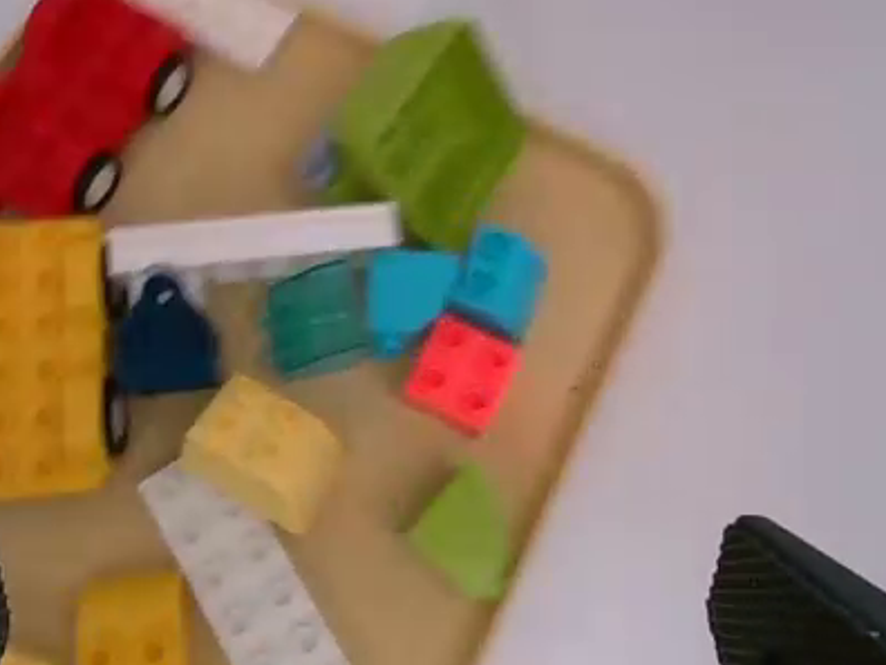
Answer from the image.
Prompt: Find the depth of the white studded plate at [251, 605].
Response: 291 millimeters

Prompt: Would you mind estimating how wide the yellow block at [262, 455] is?
Response: 50 millimeters

Prompt: How long is the long white brick at [251, 240] in actual size?
Response: 100 millimeters

